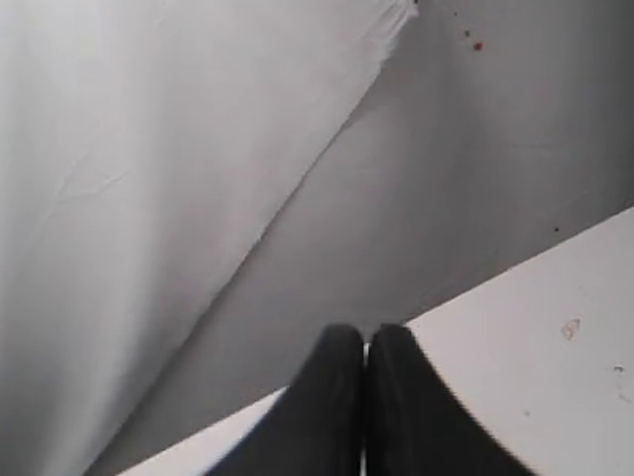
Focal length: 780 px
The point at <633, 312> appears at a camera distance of 525 mm.
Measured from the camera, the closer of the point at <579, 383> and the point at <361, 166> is the point at <579, 383>.
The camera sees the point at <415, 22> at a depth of 840 mm.
